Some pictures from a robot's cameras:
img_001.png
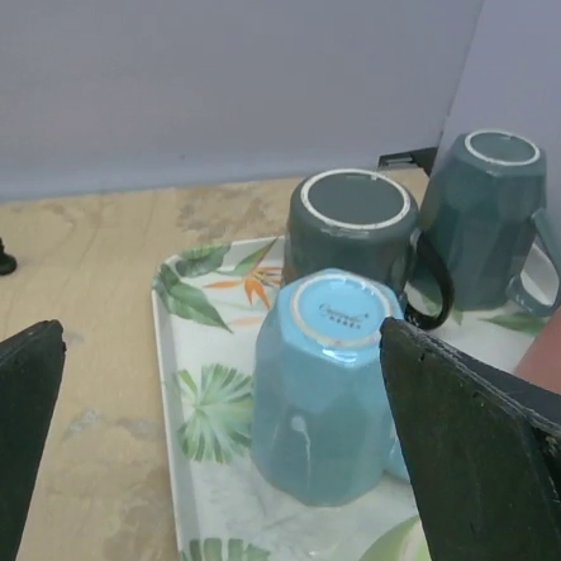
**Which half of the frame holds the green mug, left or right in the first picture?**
right

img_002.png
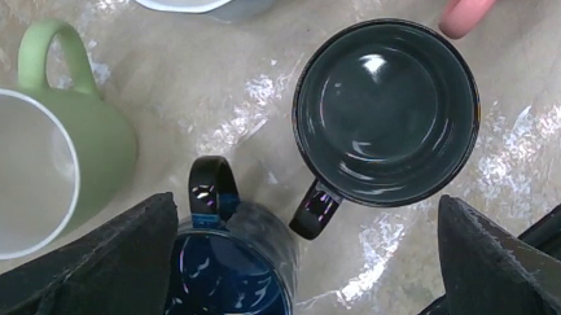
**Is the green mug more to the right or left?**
left

